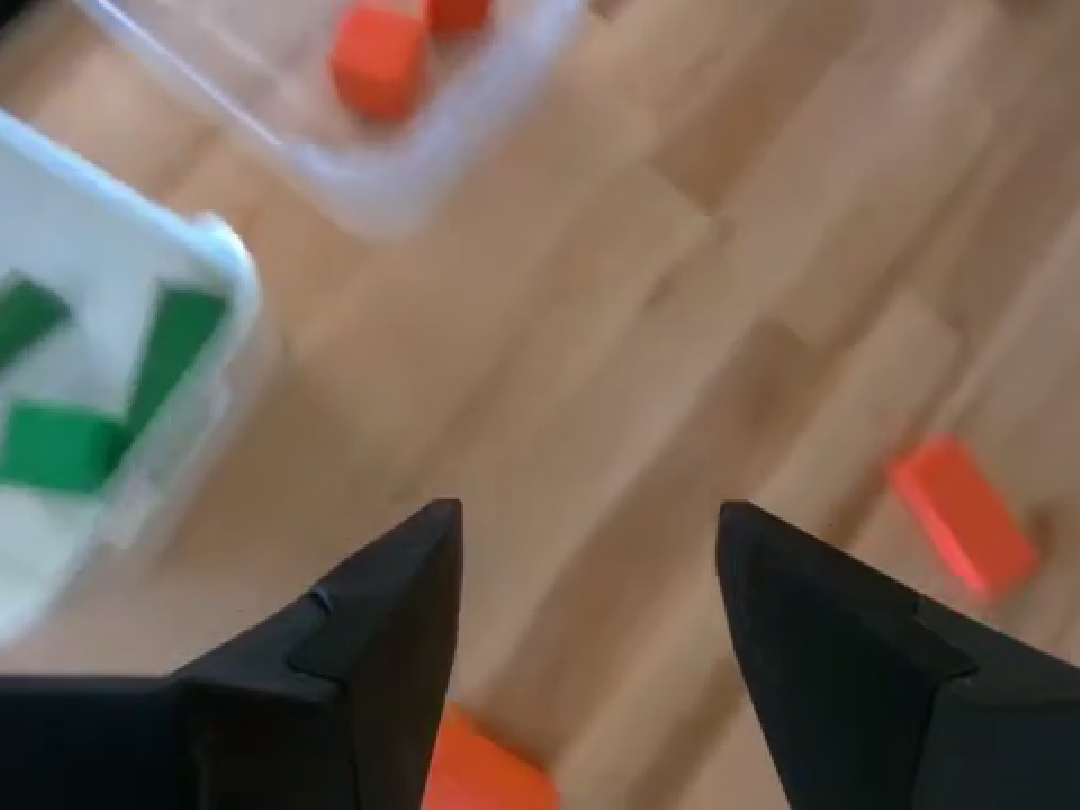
I'm curious how wide the red block @ 943,487 is. In millimeters, please. -> 32 millimeters
Give an estimate of the overall length of the red block @ 943,487. In millimeters, please. -> 66 millimeters
